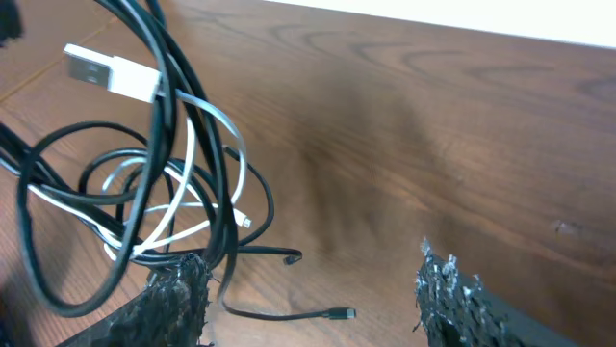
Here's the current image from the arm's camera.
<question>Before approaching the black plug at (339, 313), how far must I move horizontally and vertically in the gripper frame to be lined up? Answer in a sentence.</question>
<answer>The gripper should go 3.4 cm right and 19.1 cm down.</answer>
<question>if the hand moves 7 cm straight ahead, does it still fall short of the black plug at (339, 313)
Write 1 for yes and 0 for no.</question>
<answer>1</answer>
